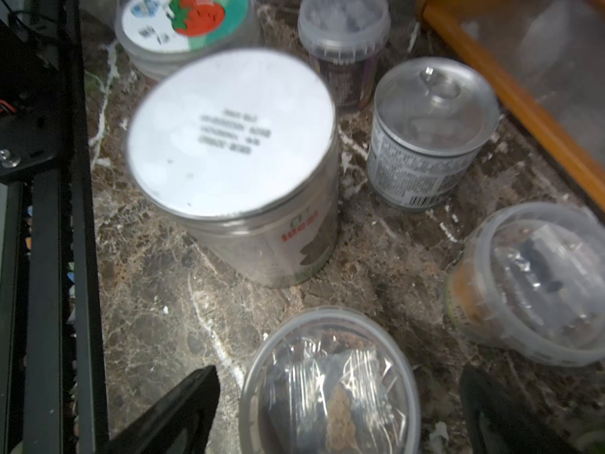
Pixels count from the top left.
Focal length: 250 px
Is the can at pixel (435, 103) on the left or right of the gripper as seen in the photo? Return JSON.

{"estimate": "right"}

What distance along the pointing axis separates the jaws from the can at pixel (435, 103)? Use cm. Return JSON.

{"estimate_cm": 11.6}

